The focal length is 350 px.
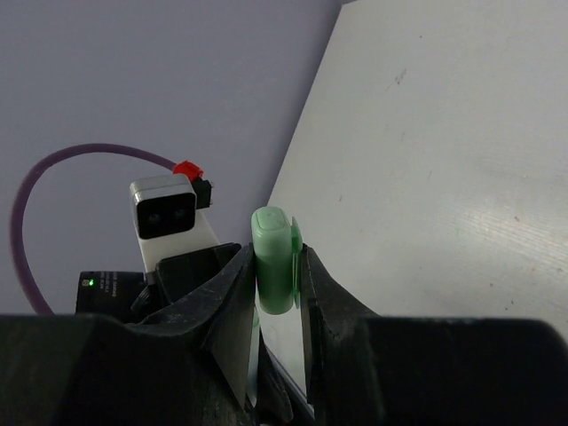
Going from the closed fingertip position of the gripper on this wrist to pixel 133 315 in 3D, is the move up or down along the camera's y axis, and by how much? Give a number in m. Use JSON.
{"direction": "down", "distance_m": 0.068}

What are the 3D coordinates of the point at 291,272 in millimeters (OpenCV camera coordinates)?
(0, 26, 146)

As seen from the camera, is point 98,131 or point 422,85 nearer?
point 422,85

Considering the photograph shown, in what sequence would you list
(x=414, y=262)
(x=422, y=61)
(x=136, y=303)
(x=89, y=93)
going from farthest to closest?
(x=89, y=93) → (x=422, y=61) → (x=414, y=262) → (x=136, y=303)

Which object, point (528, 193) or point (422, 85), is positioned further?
point (422, 85)

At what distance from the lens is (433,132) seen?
47.8 cm

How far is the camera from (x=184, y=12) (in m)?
0.618

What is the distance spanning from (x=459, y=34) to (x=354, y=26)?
25.9 cm

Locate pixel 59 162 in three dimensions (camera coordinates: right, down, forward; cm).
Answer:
(-39.2, -8.2, 58.3)

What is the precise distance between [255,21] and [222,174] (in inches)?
12.20

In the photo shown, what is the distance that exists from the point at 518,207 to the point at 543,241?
4.4 cm

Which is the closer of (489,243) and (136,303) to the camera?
(136,303)

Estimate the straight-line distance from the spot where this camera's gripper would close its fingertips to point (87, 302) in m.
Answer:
0.217

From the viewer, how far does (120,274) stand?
1.013ft

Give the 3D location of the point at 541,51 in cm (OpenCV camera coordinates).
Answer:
(28.3, -18.0, 38.9)

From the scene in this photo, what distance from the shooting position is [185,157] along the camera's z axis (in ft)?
2.250

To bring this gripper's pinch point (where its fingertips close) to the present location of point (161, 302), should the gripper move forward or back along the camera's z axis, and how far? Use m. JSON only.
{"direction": "forward", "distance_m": 0.092}

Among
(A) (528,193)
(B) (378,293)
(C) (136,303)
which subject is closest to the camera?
(C) (136,303)

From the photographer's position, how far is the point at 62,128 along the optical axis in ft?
1.878

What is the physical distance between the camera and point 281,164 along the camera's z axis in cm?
79.9

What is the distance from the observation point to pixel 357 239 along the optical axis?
21.41 inches

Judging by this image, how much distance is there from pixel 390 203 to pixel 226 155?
37.0 cm

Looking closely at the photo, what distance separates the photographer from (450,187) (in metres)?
0.438

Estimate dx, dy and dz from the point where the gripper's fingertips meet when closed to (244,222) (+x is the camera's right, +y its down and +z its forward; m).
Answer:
(-0.100, 0.006, 0.639)

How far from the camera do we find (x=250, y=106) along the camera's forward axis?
2.379ft

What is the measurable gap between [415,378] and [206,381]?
5.1 centimetres

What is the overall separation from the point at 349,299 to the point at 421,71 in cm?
52.5
